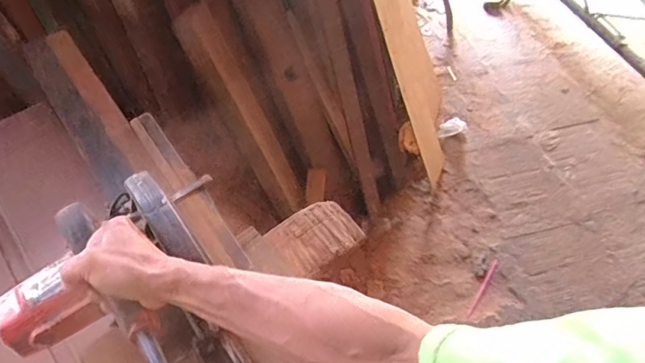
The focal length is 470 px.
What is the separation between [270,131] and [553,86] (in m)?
1.20

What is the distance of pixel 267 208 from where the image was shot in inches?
55.59

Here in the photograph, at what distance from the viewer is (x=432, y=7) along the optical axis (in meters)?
1.93

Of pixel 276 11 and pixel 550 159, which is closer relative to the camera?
pixel 276 11

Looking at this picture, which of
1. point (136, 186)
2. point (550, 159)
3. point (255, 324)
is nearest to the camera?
point (255, 324)

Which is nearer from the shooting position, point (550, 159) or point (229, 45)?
point (229, 45)

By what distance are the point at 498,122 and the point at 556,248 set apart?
0.53 m

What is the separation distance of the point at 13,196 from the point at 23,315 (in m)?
0.31

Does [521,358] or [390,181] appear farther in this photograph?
[390,181]

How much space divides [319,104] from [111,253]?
1027mm

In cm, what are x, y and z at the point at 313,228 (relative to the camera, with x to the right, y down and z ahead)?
(-1.5, 7.9, 78.8)

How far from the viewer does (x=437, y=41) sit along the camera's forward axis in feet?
6.43

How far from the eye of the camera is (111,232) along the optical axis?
46.3cm

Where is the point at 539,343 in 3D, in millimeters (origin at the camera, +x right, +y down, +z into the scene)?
(143, 107, 309)

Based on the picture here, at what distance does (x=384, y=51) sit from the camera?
1.32m

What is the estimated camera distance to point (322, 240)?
2.552 ft

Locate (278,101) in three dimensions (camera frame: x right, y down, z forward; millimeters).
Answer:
(-127, -231, 1348)

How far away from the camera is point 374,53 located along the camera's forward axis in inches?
51.38

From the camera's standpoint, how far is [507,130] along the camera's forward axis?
1.75 metres

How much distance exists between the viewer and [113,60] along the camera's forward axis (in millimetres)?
1304

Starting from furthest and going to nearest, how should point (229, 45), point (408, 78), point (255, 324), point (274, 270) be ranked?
1. point (408, 78)
2. point (229, 45)
3. point (274, 270)
4. point (255, 324)

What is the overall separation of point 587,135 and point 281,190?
3.897 ft

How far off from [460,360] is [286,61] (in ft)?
3.81
